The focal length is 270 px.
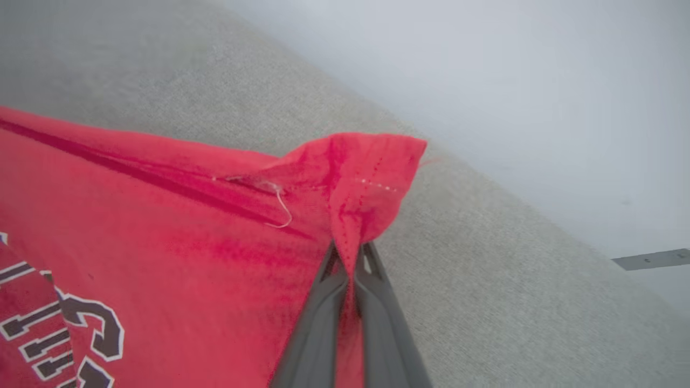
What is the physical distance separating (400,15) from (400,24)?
0.036 feet

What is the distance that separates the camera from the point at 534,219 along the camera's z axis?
0.886 feet

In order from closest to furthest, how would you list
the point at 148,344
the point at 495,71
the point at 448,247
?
1. the point at 148,344
2. the point at 448,247
3. the point at 495,71

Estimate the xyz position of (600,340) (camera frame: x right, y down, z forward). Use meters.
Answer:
(0.233, 0.136, 0.236)

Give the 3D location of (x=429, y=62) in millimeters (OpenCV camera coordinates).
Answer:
(113, -174, 358)

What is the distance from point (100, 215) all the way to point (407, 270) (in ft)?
0.836

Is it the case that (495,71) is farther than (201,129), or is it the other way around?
(495,71)

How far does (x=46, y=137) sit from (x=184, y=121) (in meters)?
0.112

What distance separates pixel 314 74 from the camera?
1.006 ft

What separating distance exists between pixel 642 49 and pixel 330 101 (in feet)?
0.963

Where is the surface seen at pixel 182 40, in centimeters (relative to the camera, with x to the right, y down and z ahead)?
(-18.7, -17.5, 30.3)

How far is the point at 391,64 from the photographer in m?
0.393

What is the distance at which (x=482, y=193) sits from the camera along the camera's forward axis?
10.73 inches

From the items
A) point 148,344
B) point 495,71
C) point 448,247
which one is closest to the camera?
point 148,344

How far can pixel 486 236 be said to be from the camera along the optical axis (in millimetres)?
254

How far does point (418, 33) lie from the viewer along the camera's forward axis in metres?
0.333

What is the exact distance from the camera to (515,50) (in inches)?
11.44

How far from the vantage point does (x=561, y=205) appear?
1.315 feet

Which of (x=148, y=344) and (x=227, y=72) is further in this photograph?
(x=227, y=72)

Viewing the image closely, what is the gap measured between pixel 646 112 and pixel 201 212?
44.8 centimetres

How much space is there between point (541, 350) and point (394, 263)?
14.5 centimetres

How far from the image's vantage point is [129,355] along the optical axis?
18.1 cm

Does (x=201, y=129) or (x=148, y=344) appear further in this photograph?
(x=201, y=129)
